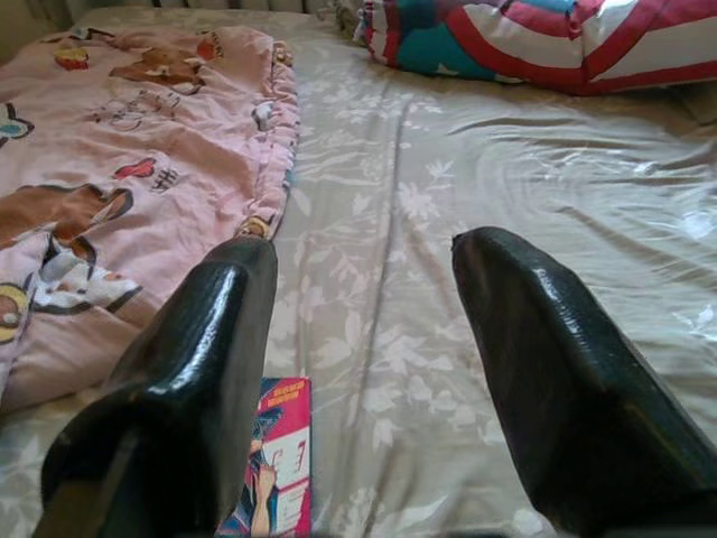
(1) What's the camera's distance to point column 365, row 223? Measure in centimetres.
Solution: 62.1 cm
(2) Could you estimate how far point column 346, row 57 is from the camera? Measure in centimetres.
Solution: 104.3 cm
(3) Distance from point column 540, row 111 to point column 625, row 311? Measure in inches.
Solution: 19.6 in
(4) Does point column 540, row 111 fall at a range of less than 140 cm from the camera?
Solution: yep
